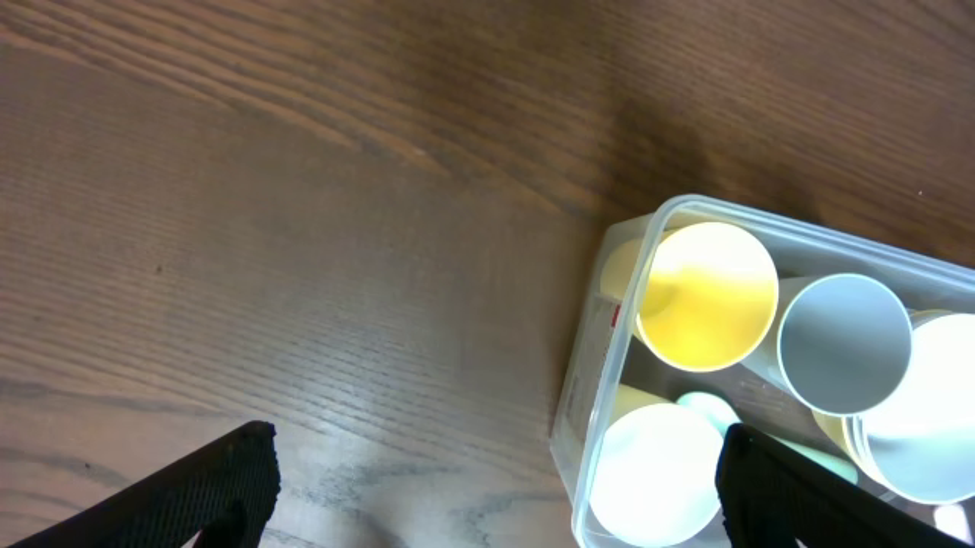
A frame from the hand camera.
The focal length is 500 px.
left or right to line up w/ the container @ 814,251? Answer: Aligning the TCP with the container requires a shift to the right.
fingertips to the yellow cup @ 709,302, forward component along the tool axis only (centimeters)? Answer: The fingertips would draw level with the yellow cup @ 709,302 after a forward move of 18.4 cm.
From the fingertips, how far forward (along the gripper axis) is the container (centimeters)? Answer: Only counting the approach direction, the container is forward of the fingertip plane by 16.6 cm.
Horizontal alignment with the yellow cup @ 709,302 requires moving which way, left or right? Answer: Relative to the gripper, the yellow cup @ 709,302 is on the right.
